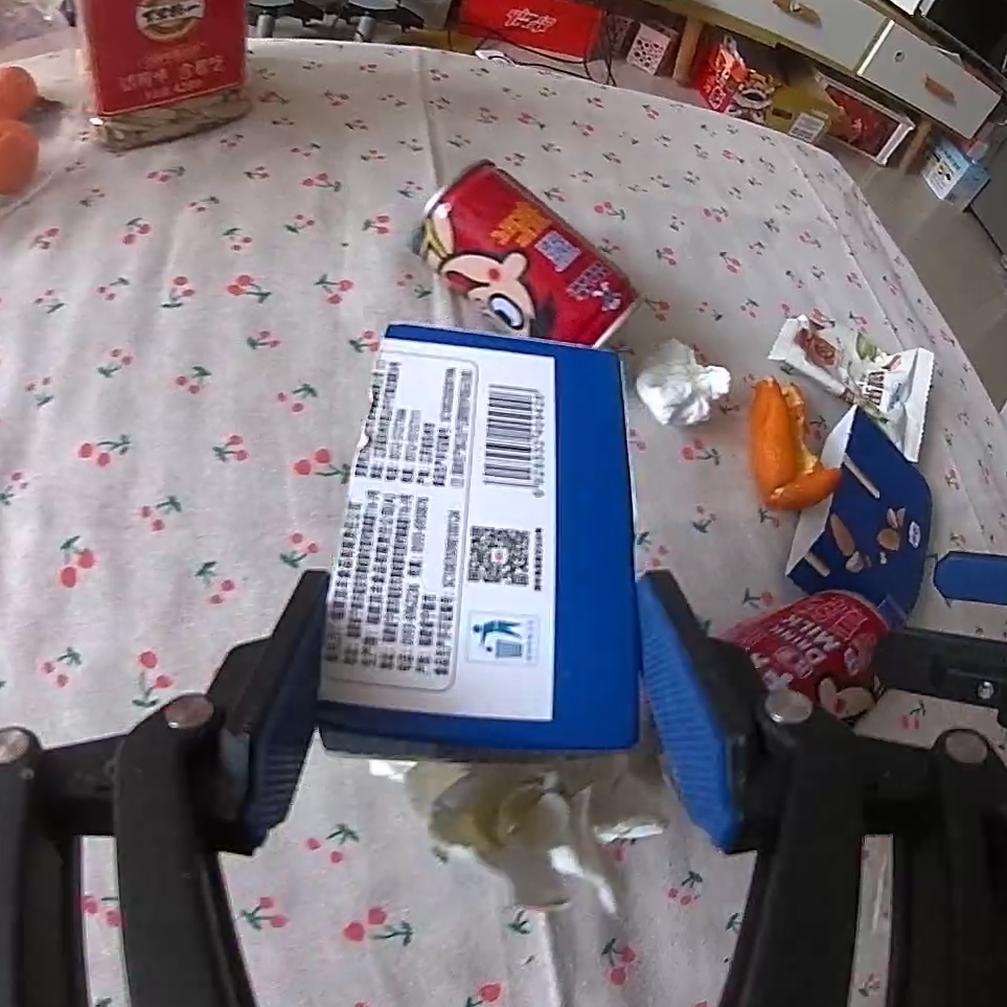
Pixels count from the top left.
the depth move for the red can near (x=502, y=250) to reach the white label near (x=438, y=609), relative to the camera, is closer
The way the red can near (x=502, y=250) must go, vertically in the frame, to land at the white label near (x=438, y=609) is down.
